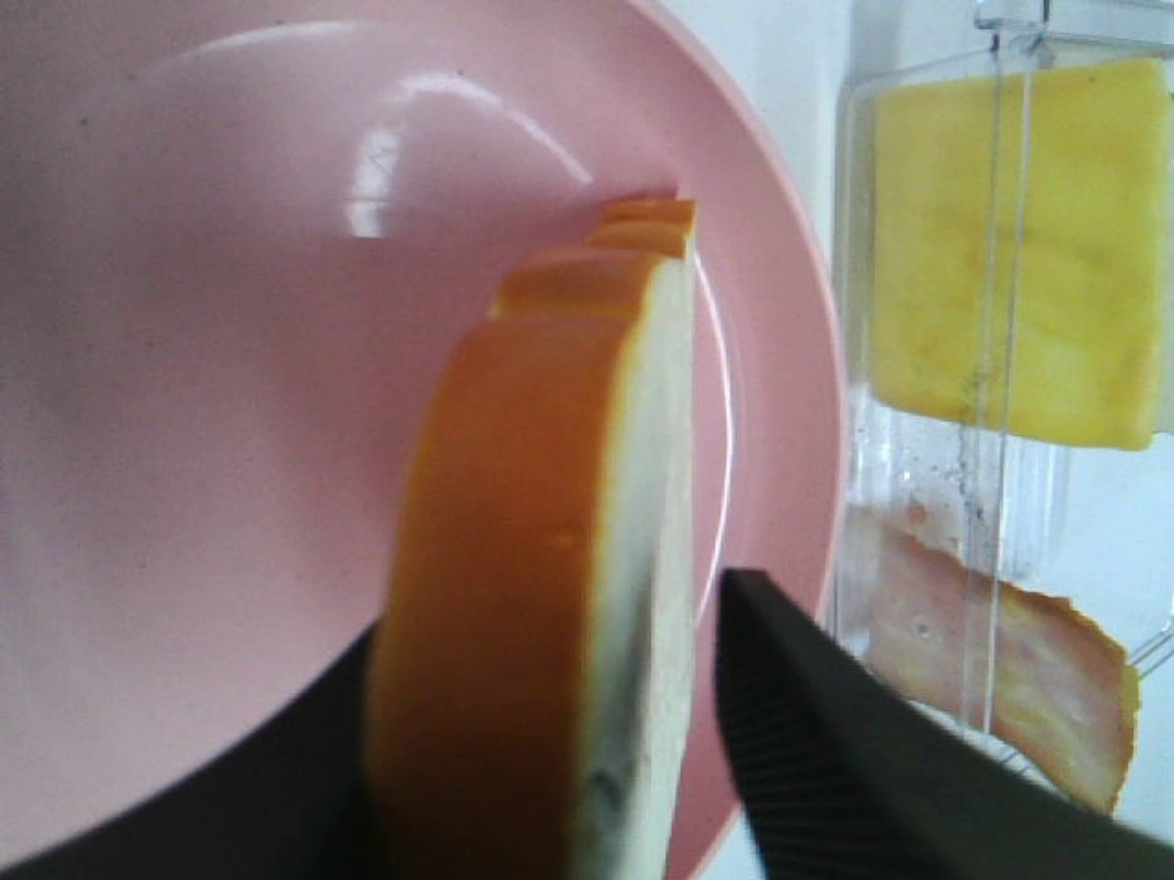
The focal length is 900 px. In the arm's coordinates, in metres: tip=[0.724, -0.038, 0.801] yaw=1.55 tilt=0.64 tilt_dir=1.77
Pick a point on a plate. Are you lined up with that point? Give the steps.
Plate: pixel (270, 200)
Spot straight below the gripper: (385, 507)
Offset right in the image: about -0.017 m
Offset up in the image: about 0.055 m
Image right, in the arm's axes = (cos(yaw), sin(yaw)) = (cos(1.55), sin(1.55)) = (0.021, 1.000)
Image up, in the arm's axes = (-sin(yaw), cos(yaw)) = (-1.000, 0.021)
Move = offset right * image right + offset up * image up = -0.017 * (0.021, 1.000) + 0.055 * (-1.000, 0.021) = (-0.055, -0.016) m
Goal = tip + move = (0.724, -0.038) + (-0.055, -0.016) = (0.669, -0.054) m
Distance to move = sqrt((-0.055)^2 + (-0.016)^2) = 0.057 m
Lined up (within 0.02 m)? 0.057 >= 0.02, so no
